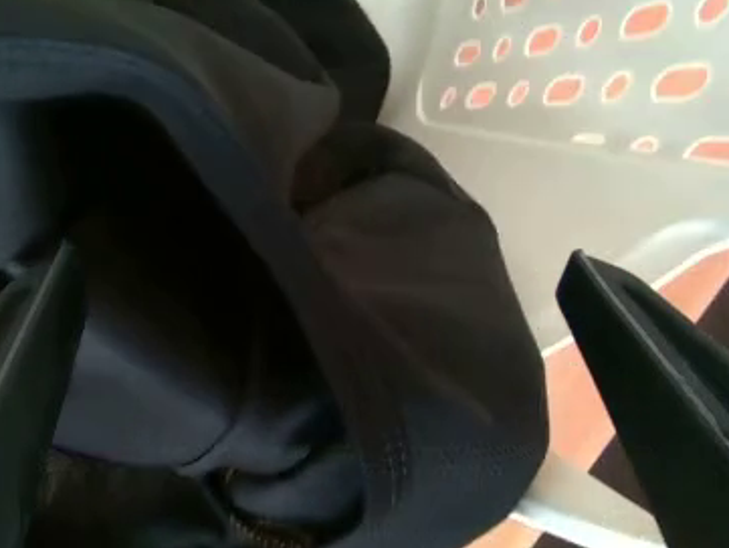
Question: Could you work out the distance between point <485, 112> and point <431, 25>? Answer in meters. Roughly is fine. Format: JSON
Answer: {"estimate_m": 0.10}

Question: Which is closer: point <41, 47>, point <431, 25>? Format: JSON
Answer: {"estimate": "point <41, 47>"}

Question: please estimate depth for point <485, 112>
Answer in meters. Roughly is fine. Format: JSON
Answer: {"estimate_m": 0.40}

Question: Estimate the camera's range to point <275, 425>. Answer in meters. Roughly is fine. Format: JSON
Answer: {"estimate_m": 0.15}

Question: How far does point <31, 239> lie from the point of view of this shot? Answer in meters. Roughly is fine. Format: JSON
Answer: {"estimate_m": 0.14}

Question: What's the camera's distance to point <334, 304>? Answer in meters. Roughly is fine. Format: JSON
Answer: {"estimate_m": 0.14}

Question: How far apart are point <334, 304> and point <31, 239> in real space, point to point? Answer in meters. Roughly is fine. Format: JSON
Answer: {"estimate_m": 0.07}

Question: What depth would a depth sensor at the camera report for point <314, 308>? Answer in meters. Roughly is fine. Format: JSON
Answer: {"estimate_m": 0.14}

